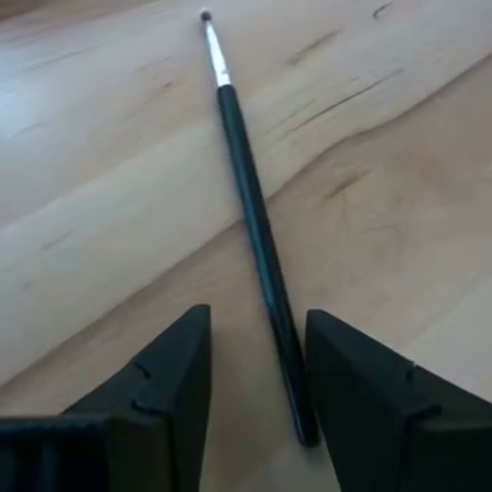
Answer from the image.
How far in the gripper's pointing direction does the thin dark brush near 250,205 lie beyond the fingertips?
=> Only counting the approach direction, the thin dark brush near 250,205 is forward of the fingertip plane by 0.022 m.
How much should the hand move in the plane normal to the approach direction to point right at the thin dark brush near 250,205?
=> To line the gripper up with the thin dark brush near 250,205 in its own frame, it should move 0.002 m left and 0.025 m up.
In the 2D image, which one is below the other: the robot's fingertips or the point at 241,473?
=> In the 2D image, the point at 241,473 is below the robot's fingertips.
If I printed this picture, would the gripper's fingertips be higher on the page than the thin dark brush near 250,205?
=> No.
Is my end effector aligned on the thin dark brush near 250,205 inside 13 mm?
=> No.
